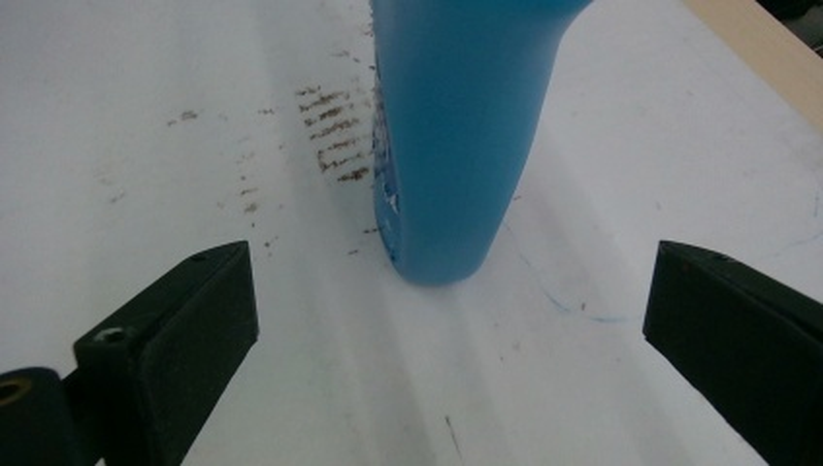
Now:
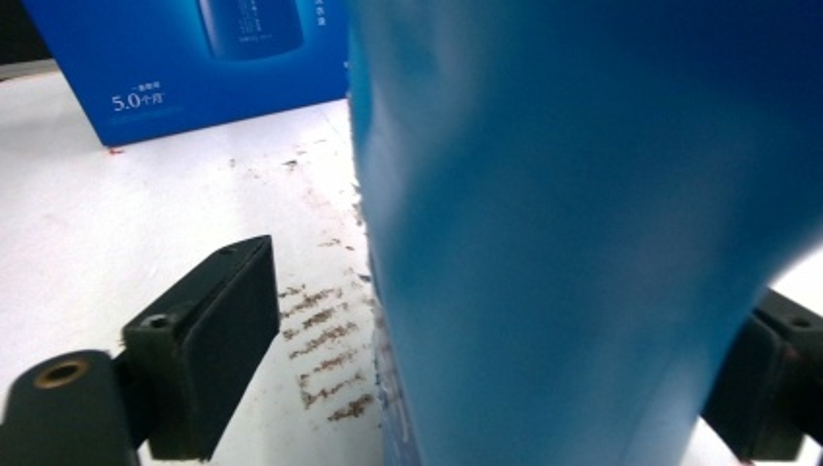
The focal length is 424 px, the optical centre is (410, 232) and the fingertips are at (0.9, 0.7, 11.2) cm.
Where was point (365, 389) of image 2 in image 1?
[364, 164]
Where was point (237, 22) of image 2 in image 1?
out of view
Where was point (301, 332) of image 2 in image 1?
[318, 122]
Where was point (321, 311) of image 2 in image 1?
[333, 108]
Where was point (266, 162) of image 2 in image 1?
out of view
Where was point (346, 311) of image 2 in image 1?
[352, 110]
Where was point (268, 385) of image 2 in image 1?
[296, 155]
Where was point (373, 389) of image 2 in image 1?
[369, 164]
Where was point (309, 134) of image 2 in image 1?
out of view
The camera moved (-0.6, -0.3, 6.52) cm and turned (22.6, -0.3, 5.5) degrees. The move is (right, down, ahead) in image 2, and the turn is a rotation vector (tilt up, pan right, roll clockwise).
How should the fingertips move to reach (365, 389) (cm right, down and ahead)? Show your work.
Match in image 1: (364, 164)
Lens distortion: small
With the camera's turn undone = (364, 164) rotated by (-22.6, 0.3, -5.5) degrees = (367, 338)
Disparity in y = 338 - 389 = -51 px
Pixels from centre = 338 - 232 = 106 px
Depth = (focal length * move down - pixels from centre * move ahead) / disparity = (424 * (-0.3) - 106 * 6.52) / (-51) = (-127.2 - 691.12) / (-51) = -818.32 / (-51) = 16.0 cm
Right of the camera = (x - centre x) * depth / focal length = (365 - 410) * 16.0 / 424 = -1.7 cm
Down from the camera = (y - centre y) * depth / focal length = (389 - 232) * 16.0 / 424 = 5.9 cm
From the fingertips = (right, down, depth) - fingertips = (-1.7, 5.9, 16.0) - (0.9, 0.7, 11.2) = (-2.6, 5.2, 4.8) cm
Between the fingers? no
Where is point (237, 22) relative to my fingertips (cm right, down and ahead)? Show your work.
Match in image 1: out of view, so can't triangulate
Estimated depth: about 29.2 cm
Right of the camera: about -12.0 cm
Down from the camera: about -14.6 cm
From the fingertips = (right, down, depth) - fingertips = (-12.0, -14.6, 29.2) - (0.9, 0.7, 11.2) = (-12.9, -15.3, 18.0) cm
Between the fingers? no
